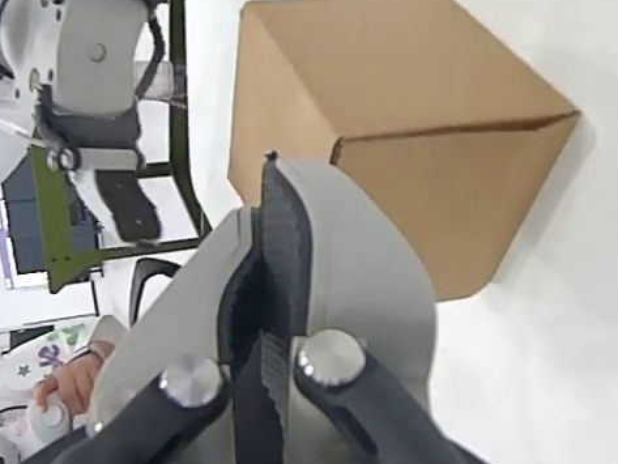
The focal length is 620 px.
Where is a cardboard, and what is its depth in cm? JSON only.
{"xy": [451, 132], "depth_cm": 17.2}
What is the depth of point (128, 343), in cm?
9.5
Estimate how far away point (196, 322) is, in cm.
9.7
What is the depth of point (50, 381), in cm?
91.9
